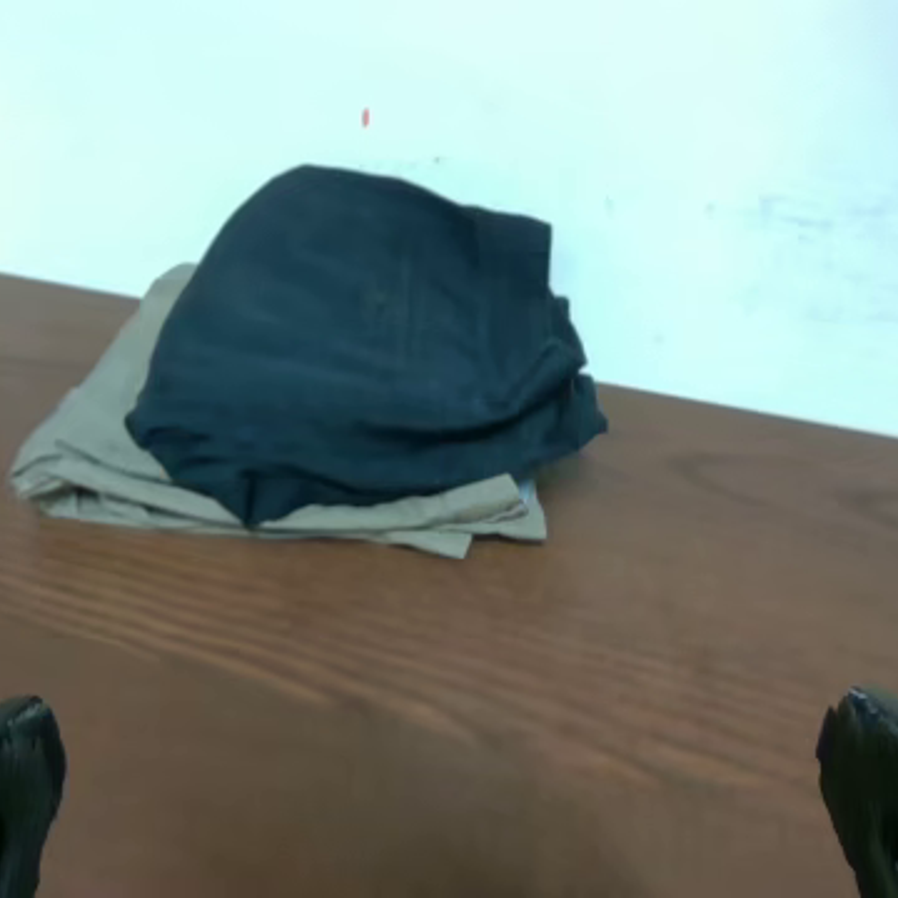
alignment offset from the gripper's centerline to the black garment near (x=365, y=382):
4.2 centimeters left, then 8.2 centimeters down
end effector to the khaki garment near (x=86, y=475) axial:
29.0 centimeters
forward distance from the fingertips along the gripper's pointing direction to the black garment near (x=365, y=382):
32.6 centimeters
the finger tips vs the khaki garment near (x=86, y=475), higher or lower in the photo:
lower
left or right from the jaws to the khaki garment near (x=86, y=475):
left
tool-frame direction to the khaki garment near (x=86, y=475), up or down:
down
